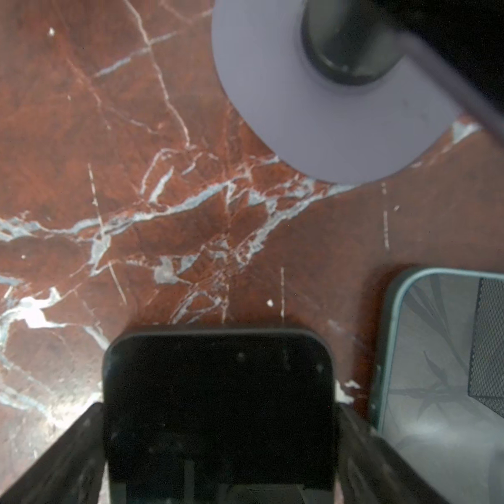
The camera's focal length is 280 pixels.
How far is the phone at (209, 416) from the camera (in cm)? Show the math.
Actual size ~ 7.0 cm
Opposite edges: (106, 416), (334, 416)
Size in the image = 334 - 106 = 228 px
Distance = focal length * actual size / size in the image = 280 * 7.0 / 228 = 8.6 cm
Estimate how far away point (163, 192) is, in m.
0.093
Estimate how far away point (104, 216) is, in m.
0.094
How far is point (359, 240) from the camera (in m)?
0.093
